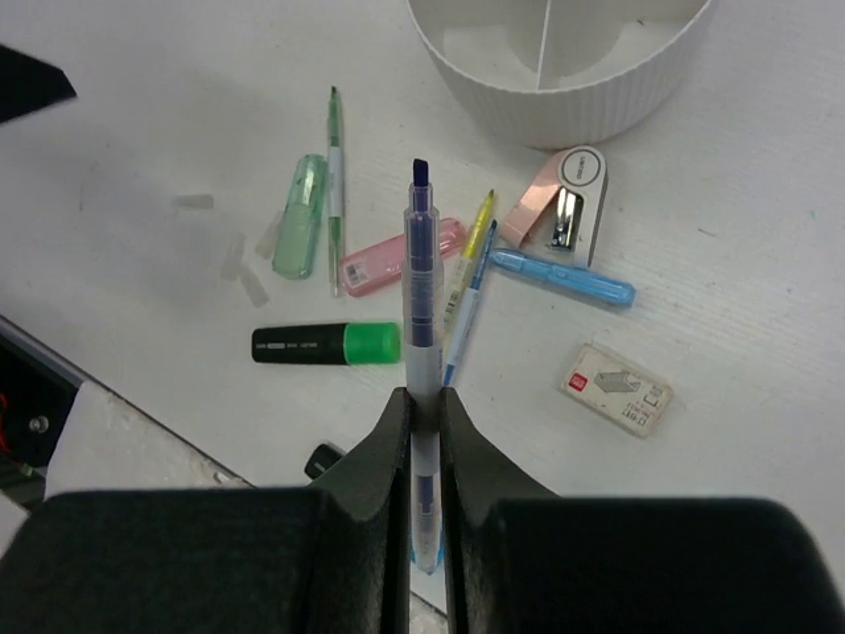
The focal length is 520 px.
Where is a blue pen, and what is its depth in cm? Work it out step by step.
Position in the image: (576, 280)
Endpoints: (491, 254), (634, 298)
Apparent span = √((634 - 491)² + (298 - 254)²) = 150 px
Real span ≈ 8.3 cm
Distance from the camera = focal length · real span / apparent span = 520 · 8.3 / 150 = 28.8 cm
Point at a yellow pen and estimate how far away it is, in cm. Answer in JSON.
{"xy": [462, 276], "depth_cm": 32.4}
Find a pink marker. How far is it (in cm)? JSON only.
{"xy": [374, 267], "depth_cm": 33.2}
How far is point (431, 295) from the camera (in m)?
0.128
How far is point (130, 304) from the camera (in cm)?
40.0
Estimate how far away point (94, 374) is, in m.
0.407
